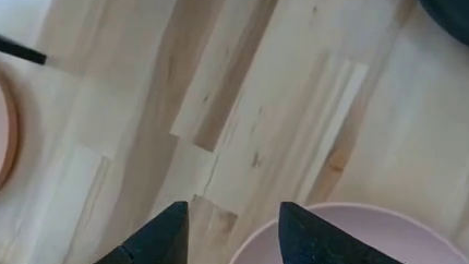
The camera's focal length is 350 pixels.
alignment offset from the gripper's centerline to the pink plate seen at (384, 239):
Right by 12.2 centimeters / down by 9.2 centimeters.
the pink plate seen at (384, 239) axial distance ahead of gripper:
13.0 centimeters.
